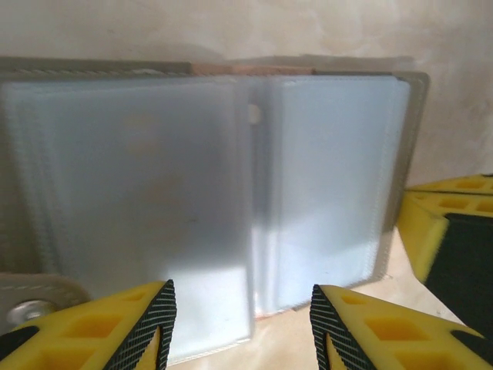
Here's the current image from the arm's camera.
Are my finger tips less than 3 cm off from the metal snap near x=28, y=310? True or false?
false
